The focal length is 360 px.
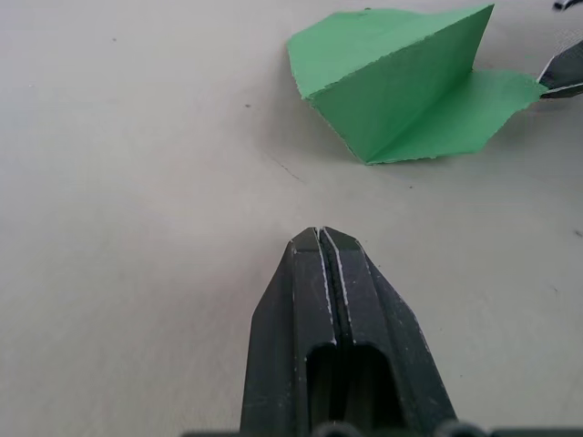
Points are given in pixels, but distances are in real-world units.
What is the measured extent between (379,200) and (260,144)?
0.05 metres

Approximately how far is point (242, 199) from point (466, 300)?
82 millimetres

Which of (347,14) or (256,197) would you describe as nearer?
(256,197)

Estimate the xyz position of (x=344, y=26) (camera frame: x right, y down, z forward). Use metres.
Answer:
(0.027, -0.097, 0.181)

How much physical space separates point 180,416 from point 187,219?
5.9cm

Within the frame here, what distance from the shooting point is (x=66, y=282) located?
106mm

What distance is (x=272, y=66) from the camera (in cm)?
17.3

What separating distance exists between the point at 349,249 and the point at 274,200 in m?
0.06

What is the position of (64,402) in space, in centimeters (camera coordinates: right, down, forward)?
(-5.7, 4.7, 8.9)

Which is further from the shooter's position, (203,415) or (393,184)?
(393,184)

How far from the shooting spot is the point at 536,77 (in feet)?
0.59

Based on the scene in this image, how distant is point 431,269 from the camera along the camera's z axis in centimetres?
11.9

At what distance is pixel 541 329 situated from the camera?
11.3 centimetres

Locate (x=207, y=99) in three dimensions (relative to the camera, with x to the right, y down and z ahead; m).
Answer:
(-0.037, -0.052, 0.156)

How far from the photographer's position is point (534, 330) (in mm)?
113

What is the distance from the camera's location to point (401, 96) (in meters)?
0.14

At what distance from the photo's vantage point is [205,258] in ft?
0.38

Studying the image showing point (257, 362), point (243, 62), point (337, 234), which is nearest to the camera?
point (257, 362)

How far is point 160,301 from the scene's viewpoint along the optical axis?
10.6cm

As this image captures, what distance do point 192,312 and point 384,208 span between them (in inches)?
2.88

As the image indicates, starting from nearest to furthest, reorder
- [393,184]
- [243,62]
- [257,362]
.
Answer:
[257,362], [393,184], [243,62]

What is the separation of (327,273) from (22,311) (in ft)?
0.29

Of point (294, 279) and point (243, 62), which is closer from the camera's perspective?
point (294, 279)
